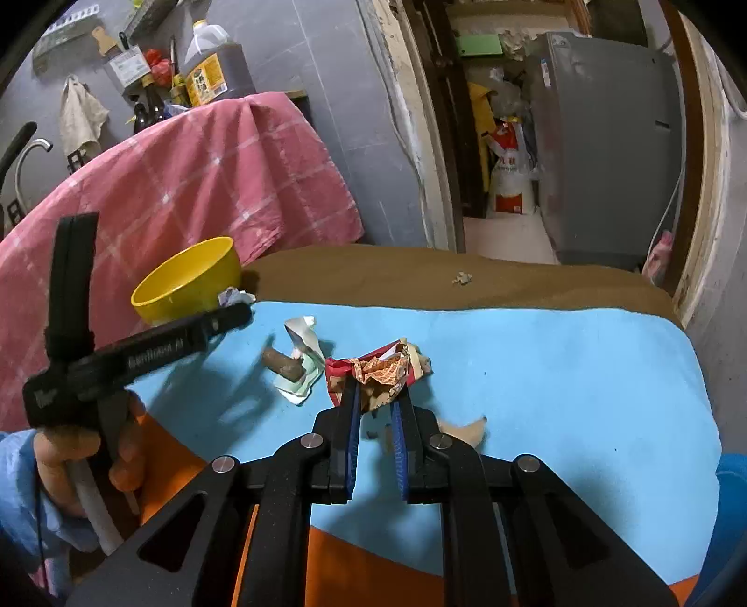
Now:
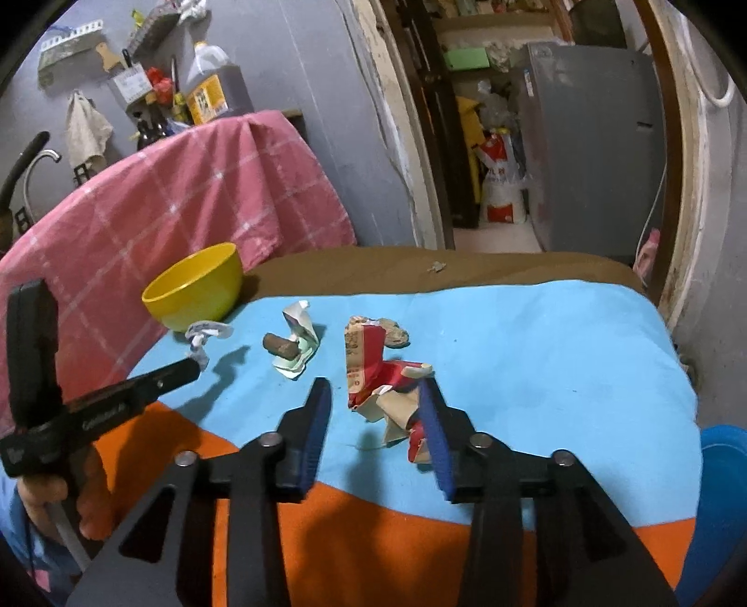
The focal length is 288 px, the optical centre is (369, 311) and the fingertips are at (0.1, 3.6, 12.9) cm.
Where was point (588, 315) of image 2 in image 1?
[628, 353]
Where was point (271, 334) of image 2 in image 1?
[271, 349]
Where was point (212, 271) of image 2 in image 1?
[208, 270]
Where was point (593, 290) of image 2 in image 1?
[635, 322]
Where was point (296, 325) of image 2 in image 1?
[300, 342]
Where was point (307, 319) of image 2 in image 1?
[313, 337]
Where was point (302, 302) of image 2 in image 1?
[307, 318]
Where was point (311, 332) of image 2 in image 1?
[317, 351]
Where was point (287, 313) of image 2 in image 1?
[290, 327]
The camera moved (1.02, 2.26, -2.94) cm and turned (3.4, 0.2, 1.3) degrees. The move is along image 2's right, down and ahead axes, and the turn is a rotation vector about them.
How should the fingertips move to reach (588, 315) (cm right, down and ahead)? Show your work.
In image 1: (628, 353)
Lens distortion: too large to triangulate
Depth by eye ≈ 12.8 cm
Right of the camera ≈ 12.4 cm
Down from the camera ≈ 0.2 cm
Offset = (right, down, depth) − fingertips = (12.4, 0.2, 12.8) − (0.1, 3.6, 12.9) = (12.3, -3.4, -0.1) cm
Would closing now pinch that exact spot? no
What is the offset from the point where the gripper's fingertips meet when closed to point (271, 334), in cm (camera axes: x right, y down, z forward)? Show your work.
In image 1: (271, 349)
Lens distortion: small
With the camera's turn undone = (271, 349) rotated by (-3.4, -0.2, -1.3) degrees = (270, 369)
Shift in y = 369 − 334 = 35 px
Pixels from centre = 369 − 311 = 58 px
Depth = (focal length × move down − pixels from centre × move ahead) ÷ shift = (288 × 2.26 − 58 × (-2.94)) ÷ 35 = (650.88 − (-170.52)) ÷ 35 = 821.4 ÷ 35 = 23.5 cm
Right of the camera ≈ -8.4 cm
Down from the camera ≈ 1.9 cm
Offset = (right, down, depth) − fingertips = (-8.4, 1.9, 23.5) − (0.1, 3.6, 12.9) = (-8.5, -1.7, 10.6) cm
Would closing now pinch that exact spot? no
